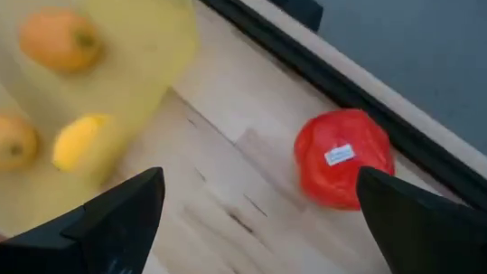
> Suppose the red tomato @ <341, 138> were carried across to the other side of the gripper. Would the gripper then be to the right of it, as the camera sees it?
yes
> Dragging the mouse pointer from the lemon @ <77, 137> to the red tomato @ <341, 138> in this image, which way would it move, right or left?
right
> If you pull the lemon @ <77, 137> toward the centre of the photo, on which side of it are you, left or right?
right
